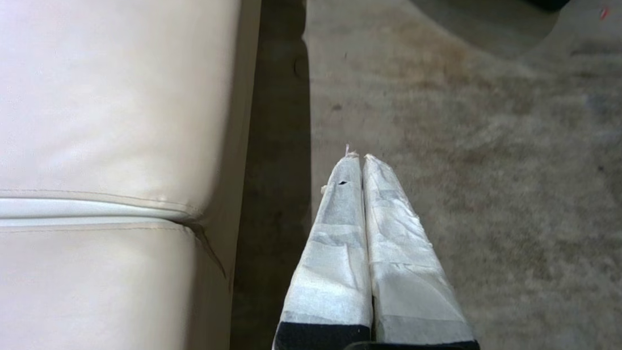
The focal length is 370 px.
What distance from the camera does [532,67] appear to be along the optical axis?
1044 mm

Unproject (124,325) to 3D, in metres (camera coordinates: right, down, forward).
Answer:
(-0.135, 0.109, 0.267)

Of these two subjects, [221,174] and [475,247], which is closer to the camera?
[221,174]

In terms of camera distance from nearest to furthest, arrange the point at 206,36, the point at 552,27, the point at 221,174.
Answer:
the point at 221,174
the point at 206,36
the point at 552,27

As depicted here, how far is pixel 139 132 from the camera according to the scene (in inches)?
13.98

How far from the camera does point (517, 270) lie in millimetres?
738

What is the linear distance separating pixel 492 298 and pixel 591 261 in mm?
253

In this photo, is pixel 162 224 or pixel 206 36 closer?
pixel 162 224

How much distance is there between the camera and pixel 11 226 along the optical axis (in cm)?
30.6

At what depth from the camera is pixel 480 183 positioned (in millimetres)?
838

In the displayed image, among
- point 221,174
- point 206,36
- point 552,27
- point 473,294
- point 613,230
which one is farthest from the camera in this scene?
point 552,27

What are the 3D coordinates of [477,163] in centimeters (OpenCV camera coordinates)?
(39.9, -2.7, 86.8)

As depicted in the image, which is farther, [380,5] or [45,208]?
[380,5]

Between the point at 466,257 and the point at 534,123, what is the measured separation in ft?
1.454

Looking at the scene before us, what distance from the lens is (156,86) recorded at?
0.383 metres

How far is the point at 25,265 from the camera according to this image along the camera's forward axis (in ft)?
0.935

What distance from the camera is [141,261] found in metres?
0.293

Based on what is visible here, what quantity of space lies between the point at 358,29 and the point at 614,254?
2.801ft

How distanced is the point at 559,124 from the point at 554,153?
10.1cm

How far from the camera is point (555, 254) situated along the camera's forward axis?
2.490ft

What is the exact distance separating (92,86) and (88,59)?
0.123 ft

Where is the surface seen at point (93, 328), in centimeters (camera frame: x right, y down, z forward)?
(-15.4, 10.9, 26.3)

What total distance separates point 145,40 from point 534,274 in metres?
0.801
